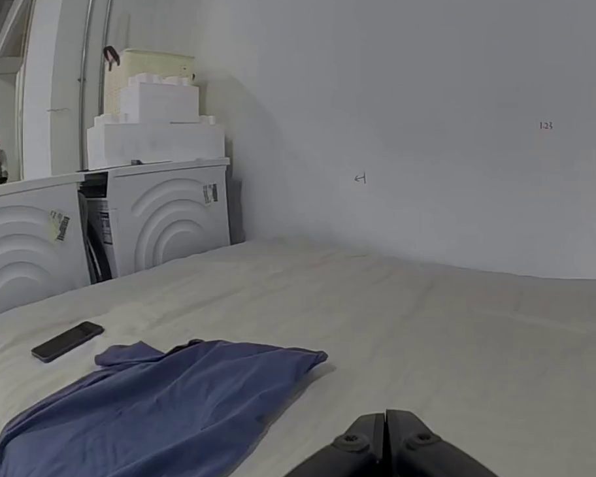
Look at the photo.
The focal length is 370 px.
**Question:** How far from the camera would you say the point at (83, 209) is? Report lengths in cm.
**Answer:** Looks like 114.2 cm.

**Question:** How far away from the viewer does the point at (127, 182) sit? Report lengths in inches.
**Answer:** I'd say 48.4 in.

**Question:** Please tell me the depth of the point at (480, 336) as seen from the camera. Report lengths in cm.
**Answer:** 61.6 cm.

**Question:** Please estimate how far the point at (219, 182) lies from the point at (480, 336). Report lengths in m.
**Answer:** About 1.244 m apart.

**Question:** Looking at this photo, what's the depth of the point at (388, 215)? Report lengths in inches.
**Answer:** Around 51.0 in.

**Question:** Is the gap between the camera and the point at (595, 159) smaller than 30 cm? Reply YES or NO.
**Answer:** NO.

